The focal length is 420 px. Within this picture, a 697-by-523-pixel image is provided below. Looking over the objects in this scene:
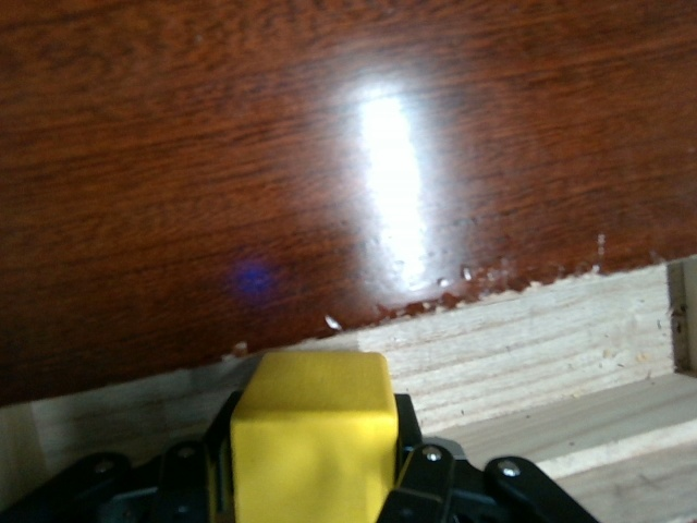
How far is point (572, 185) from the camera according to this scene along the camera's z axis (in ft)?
0.343

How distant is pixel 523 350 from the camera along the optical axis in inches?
7.89

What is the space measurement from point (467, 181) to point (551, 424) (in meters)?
0.142

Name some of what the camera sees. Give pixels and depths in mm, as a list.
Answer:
- yellow block (313, 441): 125 mm

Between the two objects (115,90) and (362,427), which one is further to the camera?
(362,427)

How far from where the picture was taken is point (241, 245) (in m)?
0.092

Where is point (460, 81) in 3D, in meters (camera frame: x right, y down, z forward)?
(0.026, -0.043, 0.098)

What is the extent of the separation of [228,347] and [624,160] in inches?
4.24

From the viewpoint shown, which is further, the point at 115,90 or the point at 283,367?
the point at 283,367

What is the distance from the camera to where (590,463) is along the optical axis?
0.547 ft

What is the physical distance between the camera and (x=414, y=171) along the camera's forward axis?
0.098 metres

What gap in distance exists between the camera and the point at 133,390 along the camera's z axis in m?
0.173

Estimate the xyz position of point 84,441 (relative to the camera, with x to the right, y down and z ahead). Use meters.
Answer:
(-0.109, 0.073, 0.171)

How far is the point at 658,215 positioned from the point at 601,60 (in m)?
0.042

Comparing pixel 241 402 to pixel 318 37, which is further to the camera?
pixel 241 402

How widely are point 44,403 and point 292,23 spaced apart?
17.3 centimetres

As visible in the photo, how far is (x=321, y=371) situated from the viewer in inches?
6.09

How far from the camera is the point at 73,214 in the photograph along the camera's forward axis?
3.42 inches
